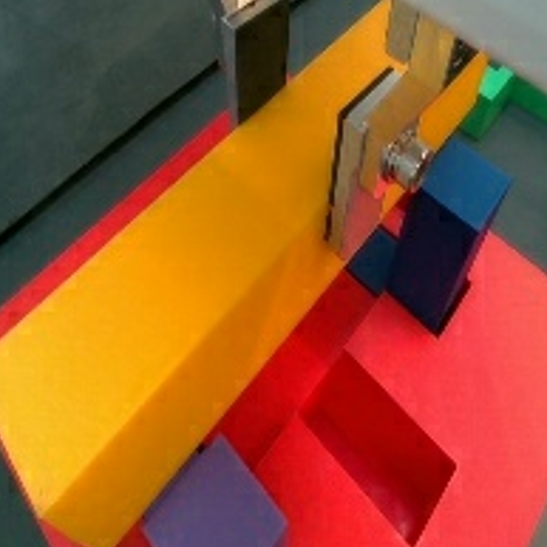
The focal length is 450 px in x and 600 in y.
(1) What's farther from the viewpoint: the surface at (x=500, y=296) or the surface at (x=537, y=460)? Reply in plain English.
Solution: The surface at (x=500, y=296), it's more distant.
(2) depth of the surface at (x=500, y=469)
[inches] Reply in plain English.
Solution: Roughly 7.3 inches.
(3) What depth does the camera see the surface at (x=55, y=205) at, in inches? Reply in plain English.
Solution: Maybe 12.8 inches.
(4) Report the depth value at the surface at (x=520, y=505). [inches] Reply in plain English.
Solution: Somewhere near 7.1 inches.
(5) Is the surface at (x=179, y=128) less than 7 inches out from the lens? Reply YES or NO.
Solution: NO
